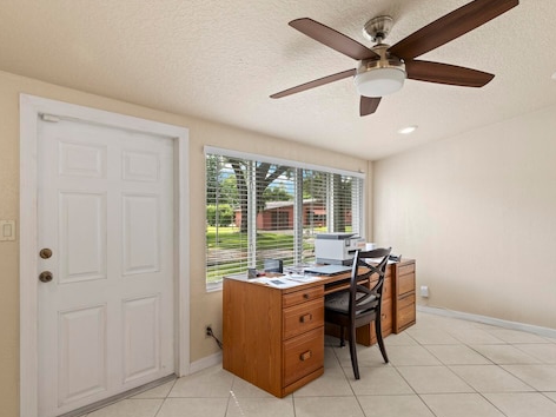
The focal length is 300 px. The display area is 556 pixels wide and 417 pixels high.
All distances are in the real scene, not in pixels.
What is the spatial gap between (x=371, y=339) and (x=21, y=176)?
121 inches

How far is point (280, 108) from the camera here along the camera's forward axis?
251 cm

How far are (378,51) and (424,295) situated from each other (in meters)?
3.49

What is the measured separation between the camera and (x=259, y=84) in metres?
2.09

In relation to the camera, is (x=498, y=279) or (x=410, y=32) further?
(x=498, y=279)

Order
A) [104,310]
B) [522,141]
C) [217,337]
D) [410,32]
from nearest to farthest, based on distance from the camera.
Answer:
[410,32], [104,310], [217,337], [522,141]

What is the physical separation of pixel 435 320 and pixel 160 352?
3136mm

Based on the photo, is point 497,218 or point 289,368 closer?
point 289,368

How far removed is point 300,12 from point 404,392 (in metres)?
2.49

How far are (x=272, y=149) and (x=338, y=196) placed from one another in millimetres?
1369

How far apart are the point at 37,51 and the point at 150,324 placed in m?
1.85

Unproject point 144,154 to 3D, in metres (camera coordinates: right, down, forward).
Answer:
(-1.02, -0.40, 2.28)

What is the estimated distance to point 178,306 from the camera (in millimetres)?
2346

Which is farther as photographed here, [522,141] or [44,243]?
[522,141]

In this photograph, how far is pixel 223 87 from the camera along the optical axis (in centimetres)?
209

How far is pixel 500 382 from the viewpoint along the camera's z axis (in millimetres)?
2200

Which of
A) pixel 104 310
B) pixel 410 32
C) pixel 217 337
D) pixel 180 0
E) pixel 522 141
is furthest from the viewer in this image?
pixel 522 141

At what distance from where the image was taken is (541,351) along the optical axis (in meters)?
2.71

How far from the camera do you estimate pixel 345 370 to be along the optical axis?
7.88 feet

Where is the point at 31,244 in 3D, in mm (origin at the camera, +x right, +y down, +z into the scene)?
(-1446, 215, 1727)

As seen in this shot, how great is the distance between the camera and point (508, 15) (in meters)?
1.68

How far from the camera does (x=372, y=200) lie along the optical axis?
181 inches

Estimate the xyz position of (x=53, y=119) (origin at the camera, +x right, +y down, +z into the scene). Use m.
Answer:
(-1.39, -0.55, 1.87)
